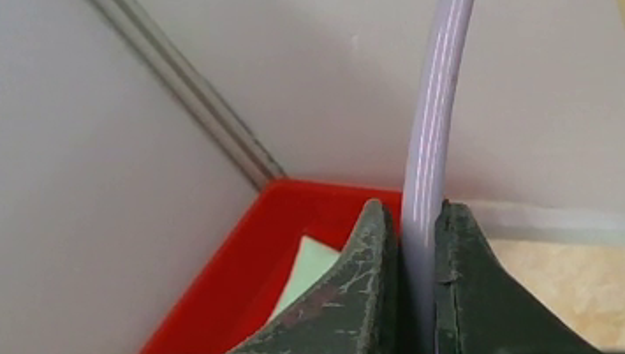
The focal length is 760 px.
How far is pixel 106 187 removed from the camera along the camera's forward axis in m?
0.872

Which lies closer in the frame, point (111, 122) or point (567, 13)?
point (567, 13)

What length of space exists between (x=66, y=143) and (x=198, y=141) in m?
0.158

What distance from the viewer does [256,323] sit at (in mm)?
922

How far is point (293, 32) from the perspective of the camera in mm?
768

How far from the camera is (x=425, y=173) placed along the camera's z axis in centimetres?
13.0

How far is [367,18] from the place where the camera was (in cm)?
69.3

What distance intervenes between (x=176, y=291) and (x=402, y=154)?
0.312 meters

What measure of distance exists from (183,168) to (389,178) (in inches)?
9.54

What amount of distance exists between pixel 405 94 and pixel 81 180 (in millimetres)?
353

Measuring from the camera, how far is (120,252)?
886 mm

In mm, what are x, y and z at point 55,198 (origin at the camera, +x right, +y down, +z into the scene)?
(-255, 19, 833)

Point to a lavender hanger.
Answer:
(444, 36)

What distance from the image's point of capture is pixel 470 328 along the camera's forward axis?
85 millimetres

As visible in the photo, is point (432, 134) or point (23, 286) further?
point (23, 286)

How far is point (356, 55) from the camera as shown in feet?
2.442

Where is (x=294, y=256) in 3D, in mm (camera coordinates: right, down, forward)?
(-17, 96, 962)

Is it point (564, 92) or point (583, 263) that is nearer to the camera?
point (564, 92)
